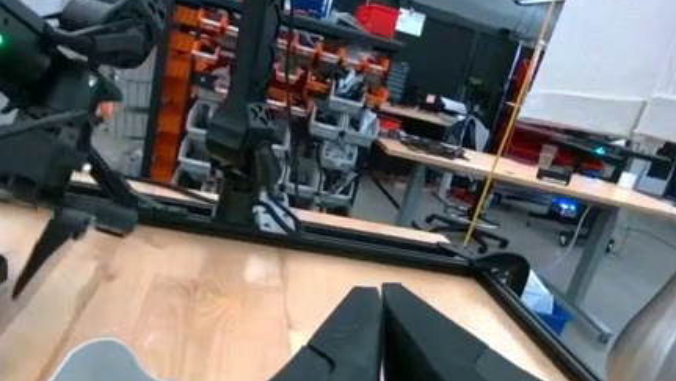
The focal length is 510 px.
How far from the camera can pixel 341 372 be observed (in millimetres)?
65

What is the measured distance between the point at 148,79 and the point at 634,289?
3476 millimetres

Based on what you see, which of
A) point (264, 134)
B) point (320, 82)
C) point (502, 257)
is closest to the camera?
point (264, 134)

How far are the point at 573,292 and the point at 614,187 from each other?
0.667m

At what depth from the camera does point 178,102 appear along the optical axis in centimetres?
228.5

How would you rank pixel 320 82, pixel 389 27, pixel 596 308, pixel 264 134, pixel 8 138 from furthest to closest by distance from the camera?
pixel 596 308 → pixel 389 27 → pixel 320 82 → pixel 264 134 → pixel 8 138

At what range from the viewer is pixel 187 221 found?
647 millimetres

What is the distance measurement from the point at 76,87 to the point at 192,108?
1932 mm

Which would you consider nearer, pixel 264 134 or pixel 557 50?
pixel 557 50

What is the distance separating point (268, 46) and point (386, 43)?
1.606 metres

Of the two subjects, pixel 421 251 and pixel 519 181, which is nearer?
pixel 421 251

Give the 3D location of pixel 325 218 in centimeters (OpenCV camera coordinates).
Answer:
(-2.1, 4.7, 82.4)

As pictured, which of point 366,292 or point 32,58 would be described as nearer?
point 366,292

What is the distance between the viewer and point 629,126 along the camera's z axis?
0.652 ft

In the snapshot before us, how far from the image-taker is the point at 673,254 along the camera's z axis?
192.06 inches

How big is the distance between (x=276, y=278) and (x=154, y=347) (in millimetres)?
198

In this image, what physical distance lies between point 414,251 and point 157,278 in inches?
15.08

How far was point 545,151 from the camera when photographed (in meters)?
2.892

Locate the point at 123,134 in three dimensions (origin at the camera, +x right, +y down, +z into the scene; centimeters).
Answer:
(-110.4, -28.9, 259.2)

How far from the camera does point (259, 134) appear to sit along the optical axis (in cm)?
62.8

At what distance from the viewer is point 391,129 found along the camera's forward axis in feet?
8.157

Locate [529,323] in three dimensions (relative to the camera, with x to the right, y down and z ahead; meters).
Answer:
(0.233, 0.162, 0.611)

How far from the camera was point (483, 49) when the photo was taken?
397.0cm
